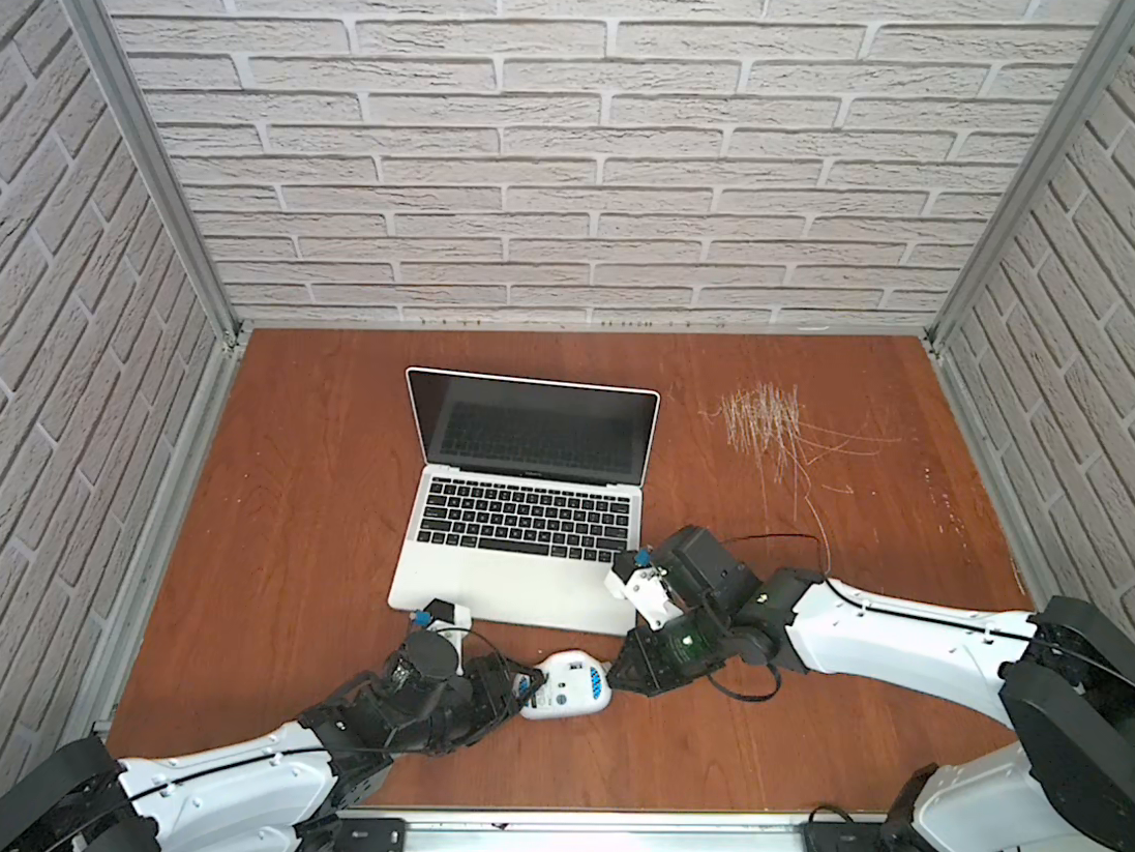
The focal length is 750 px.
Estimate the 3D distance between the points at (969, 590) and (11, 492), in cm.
111.3
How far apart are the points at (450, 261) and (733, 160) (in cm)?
44.5
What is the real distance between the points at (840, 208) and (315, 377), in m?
0.831
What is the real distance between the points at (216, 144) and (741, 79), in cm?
70.2
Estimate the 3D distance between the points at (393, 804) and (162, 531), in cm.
50.9
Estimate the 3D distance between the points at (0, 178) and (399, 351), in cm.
57.2
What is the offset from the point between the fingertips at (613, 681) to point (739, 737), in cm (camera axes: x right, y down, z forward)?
14.1, 6.3, 0.2
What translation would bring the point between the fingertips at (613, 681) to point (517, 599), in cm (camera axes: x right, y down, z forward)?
-11.0, -6.3, 10.4
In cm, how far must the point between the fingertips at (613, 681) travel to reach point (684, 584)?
19.5
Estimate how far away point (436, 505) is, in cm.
100.8
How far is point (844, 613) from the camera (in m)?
0.586
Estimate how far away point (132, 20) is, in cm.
88.9
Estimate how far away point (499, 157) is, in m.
1.031
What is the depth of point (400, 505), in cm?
102.6
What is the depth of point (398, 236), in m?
1.135
